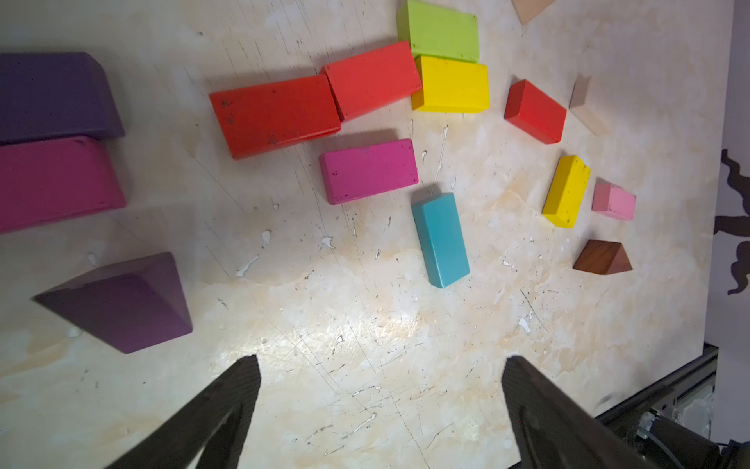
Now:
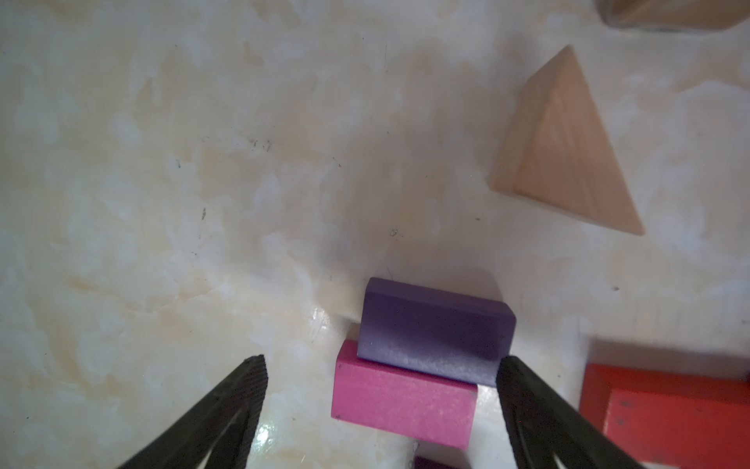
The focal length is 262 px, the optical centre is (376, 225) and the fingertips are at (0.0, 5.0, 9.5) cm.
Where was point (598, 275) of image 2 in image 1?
[180, 24]
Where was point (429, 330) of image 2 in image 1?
out of view
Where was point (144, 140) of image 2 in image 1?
out of view
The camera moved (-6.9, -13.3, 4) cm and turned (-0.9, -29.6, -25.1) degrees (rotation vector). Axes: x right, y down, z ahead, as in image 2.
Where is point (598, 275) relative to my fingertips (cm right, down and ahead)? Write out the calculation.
In image 1: (180, 24)
Lens distortion: small
Corrected for the turn = (180, 24) rotated by (0.9, 29.6, 25.1) degrees = (424, 15)
Parallax in y = 15 - 275 = -260 px
Pixels from centre = 15 - 225 = -210 px
Depth = (focal length × move down - pixels from centre × move ahead) / parallax = (262 × (-13.3) - (-210) × 4) / (-260) = (-3484.6 - (-840)) / (-260) = -2644.6 / (-260) = 10.2 cm
Right of the camera ≈ 8.7 cm
Down from the camera ≈ 1.8 cm
Offset = (right, down, depth) - fingertips = (8.7, 1.8, 10.2) - (0.0, 5.0, 9.5) = (8.7, -3.2, 0.7) cm
Would closing now pinch that exact spot? no
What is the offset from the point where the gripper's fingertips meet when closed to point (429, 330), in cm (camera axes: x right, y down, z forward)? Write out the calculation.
In image 1: out of view, so can't triangulate
Estimated depth ≈ 10.7 cm
Right of the camera ≈ 2.1 cm
Down from the camera ≈ 4.0 cm
Offset = (right, down, depth) - fingertips = (2.1, 4.0, 10.7) - (0.0, 5.0, 9.5) = (2.1, -1.0, 1.2) cm
Would closing now pinch that exact spot? no
